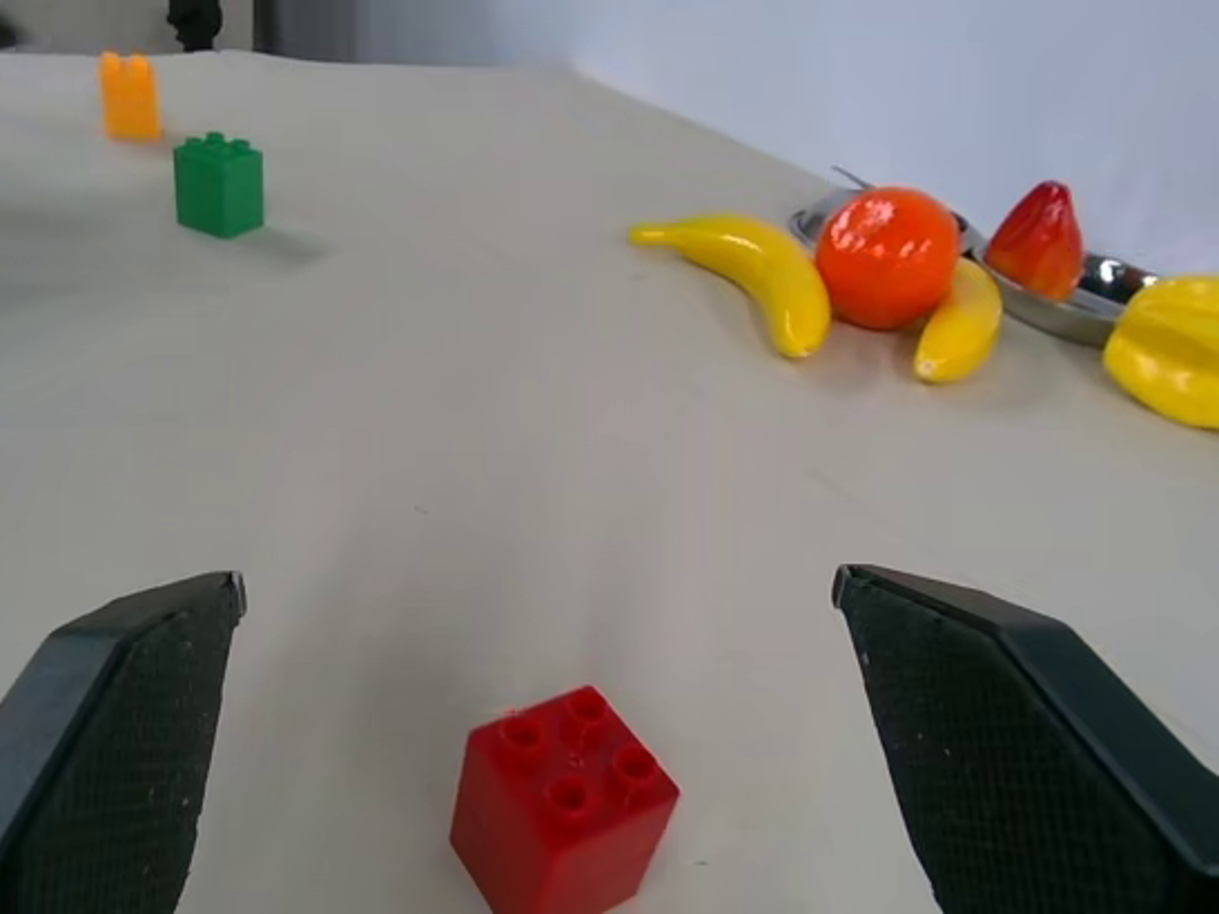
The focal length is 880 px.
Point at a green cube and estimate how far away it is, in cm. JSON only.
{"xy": [215, 168], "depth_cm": 42.8}
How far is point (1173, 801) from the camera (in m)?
0.059
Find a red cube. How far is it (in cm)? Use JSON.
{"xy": [567, 801], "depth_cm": 17.1}
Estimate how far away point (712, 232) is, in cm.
50.5
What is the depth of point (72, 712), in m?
0.066
